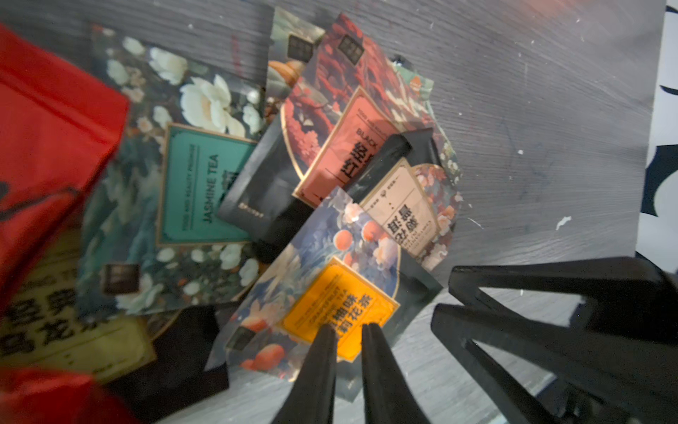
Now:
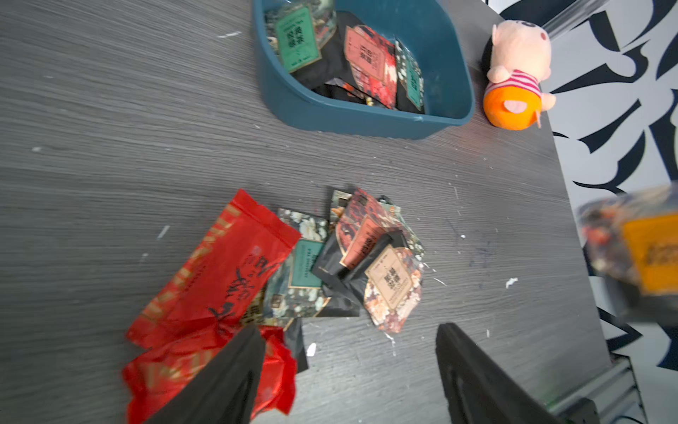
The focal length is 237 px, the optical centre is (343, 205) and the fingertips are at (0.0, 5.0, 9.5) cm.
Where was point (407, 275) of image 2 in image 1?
[431, 216]
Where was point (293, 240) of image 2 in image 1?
[113, 120]
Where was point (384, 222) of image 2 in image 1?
[396, 109]
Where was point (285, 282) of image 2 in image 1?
[145, 235]
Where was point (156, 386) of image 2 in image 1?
out of view
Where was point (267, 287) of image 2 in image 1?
[83, 248]
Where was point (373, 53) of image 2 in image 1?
out of view
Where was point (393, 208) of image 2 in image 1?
[419, 82]
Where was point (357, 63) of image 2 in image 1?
out of view
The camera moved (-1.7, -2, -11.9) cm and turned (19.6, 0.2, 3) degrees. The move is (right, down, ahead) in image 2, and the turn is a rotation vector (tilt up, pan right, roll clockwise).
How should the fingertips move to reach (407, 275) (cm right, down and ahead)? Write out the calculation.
Match in image 1: (431, 216)
Lens distortion: small
Corrected for the turn = (431, 216) rotated by (-19.6, -0.2, -3) degrees = (439, 297)
Shift in x = 439 - 407 = 32 px
Pixels from centre = 439 - 343 = 96 px
Depth = (focal length * move right - pixels from centre * move ahead) / shift = (237 * (-1.7) - 96 * (-11.9)) / 32 = (-402.9 - (-1142.4)) / 32 = 739.5 / 32 = 23.1 cm
Right of the camera ~ 6.2 cm
Down from the camera ~ 6.3 cm
Offset = (right, down, depth) - fingertips = (6.2, 6.3, 23.1) - (0.0, 5.0, 9.5) = (6.2, 1.3, 13.6) cm
Between the fingers? no
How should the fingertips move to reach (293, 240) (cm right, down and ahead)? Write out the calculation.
Match in image 1: (113, 120)
Lens distortion: small
Corrected for the turn = (113, 120) rotated by (-19.6, -0.2, -3) degrees = (121, 216)
Shift in x = 121 - 293 = -172 px
Pixels from centre = 121 - 343 = -222 px
Depth = (focal length * move right - pixels from centre * move ahead) / shift = (237 * (-1.7) - (-222) * (-11.9)) / (-172) = (-402.9 - 2641.8) / (-172) = -3044.7 / (-172) = 17.7 cm
Right of the camera ~ -3.7 cm
Down from the camera ~ 2.4 cm
Offset = (right, down, depth) - fingertips = (-3.7, 2.4, 17.7) - (0.0, 5.0, 9.5) = (-3.7, -2.6, 8.2) cm
Between the fingers? no
